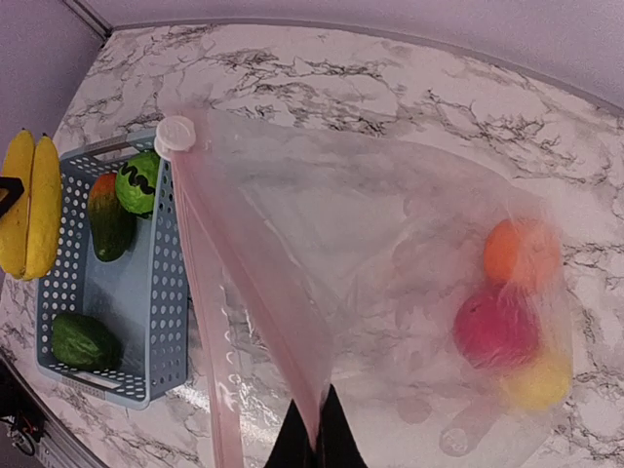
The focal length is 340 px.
Along the camera's viewing axis, the surface at column 580, row 339 is 25.9 cm out.
The camera is separated from the surface at column 140, row 118 by 45.8 cm.
The surface at column 155, row 369 appears at a camera distance of 28.7 cm.
The vector from the surface at column 155, row 313 to the surface at column 190, row 45 has a length of 42.1 cm.
Measured from the camera, the surface at column 535, row 168 is 30.8 cm away.
